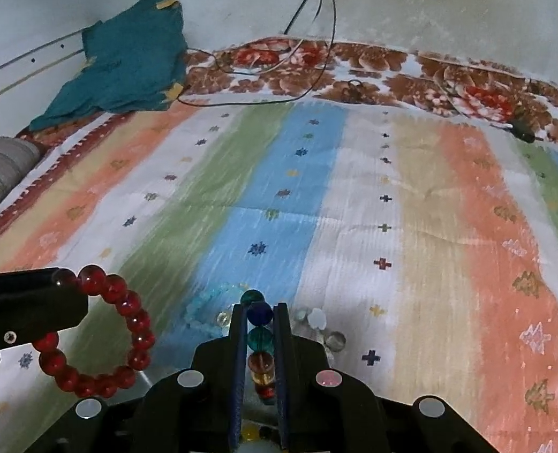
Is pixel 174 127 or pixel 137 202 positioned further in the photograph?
pixel 174 127

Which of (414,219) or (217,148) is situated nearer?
(414,219)

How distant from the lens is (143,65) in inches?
32.04

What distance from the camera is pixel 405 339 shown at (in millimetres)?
278

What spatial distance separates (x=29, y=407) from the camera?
0.213 metres

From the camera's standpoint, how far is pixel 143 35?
0.895 meters

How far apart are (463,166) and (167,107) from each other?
67.9 cm

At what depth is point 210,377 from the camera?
0.260 ft

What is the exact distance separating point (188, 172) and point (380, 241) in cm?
31.9

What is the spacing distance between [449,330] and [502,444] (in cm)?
12.9

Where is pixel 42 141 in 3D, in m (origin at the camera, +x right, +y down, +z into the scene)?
(-0.613, -0.231, 0.678)

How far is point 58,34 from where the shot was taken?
855 mm

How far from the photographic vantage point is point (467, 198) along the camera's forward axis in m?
0.432

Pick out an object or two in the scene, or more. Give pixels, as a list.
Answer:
- multicoloured bead bracelet (261, 349)

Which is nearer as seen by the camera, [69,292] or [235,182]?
[69,292]

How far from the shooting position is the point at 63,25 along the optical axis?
0.867 meters

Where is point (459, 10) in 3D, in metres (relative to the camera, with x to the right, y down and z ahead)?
(0.535, -0.636, 0.703)

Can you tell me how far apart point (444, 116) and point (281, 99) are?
381mm
